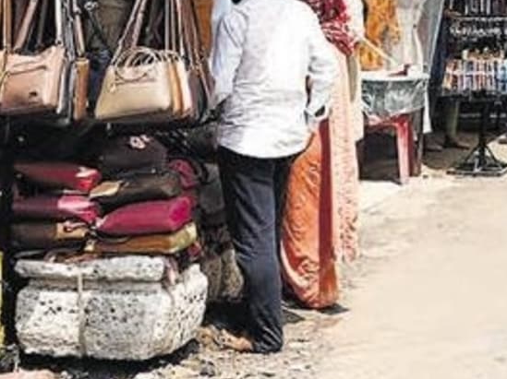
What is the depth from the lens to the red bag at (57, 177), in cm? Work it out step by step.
Edges: (13, 171), (101, 180)
Actual size across the view ≈ 35.1 cm
Apparent size = √((101 - 13)² + (180 - 171)²) = 88 px
Focal length ≈ 1450 px
Distance from the camera = focal length × actual size / apparent size = 1450 × 35.1 / 88 = 578.4 cm
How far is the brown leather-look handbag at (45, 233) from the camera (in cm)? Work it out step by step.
Edges: (9, 236), (90, 234)
Actual size across the view ≈ 32.5 cm
Apparent size = √((90 - 9)² + (236 - 234)²) = 81 px
Distance from the camera = focal length × actual size / apparent size = 1450 × 32.5 / 81 = 581.8 cm
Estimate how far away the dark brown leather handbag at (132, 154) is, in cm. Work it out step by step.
Edges: (96, 160), (167, 150)
Actual size across the view ≈ 29.9 cm
Apparent size = √((167 - 96)² + (160 - 150)²) = 72 px
Distance from the camera = focal length × actual size / apparent size = 1450 × 29.9 / 72 = 602.2 cm
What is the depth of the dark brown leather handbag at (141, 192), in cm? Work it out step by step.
Edges: (89, 197), (181, 181)
Actual size across the view ≈ 37.7 cm
Apparent size = √((181 - 89)² + (197 - 181)²) = 93 px
Distance from the camera = focal length × actual size / apparent size = 1450 × 37.7 / 93 = 587.8 cm
